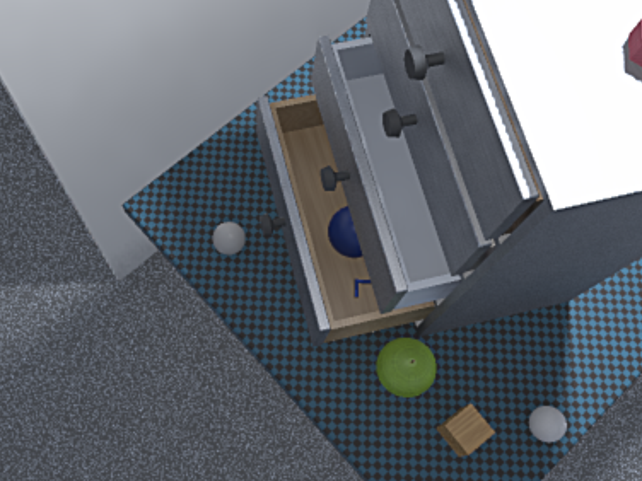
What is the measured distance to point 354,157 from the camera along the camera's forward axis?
0.745m

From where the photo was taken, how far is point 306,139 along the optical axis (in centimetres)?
95.3

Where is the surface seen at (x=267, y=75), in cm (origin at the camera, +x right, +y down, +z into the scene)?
(-11.3, -34.7, 155.3)

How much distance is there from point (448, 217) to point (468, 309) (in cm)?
16.6

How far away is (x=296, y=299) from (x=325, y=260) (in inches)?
2.33

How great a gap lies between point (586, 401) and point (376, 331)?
0.836ft

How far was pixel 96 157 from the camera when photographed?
1.276 meters

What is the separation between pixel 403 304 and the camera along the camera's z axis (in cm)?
77.4

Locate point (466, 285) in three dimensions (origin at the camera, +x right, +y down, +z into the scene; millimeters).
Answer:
(134, 42, 695)

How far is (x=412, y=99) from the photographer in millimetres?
693

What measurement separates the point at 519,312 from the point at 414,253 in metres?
0.193

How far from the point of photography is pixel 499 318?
0.913m

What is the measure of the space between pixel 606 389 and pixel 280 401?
100.5 centimetres

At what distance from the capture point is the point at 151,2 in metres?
1.054

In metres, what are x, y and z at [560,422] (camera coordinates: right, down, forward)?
(0.264, 0.200, 0.840)

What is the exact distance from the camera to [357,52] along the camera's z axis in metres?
0.817

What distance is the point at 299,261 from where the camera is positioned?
82.2cm
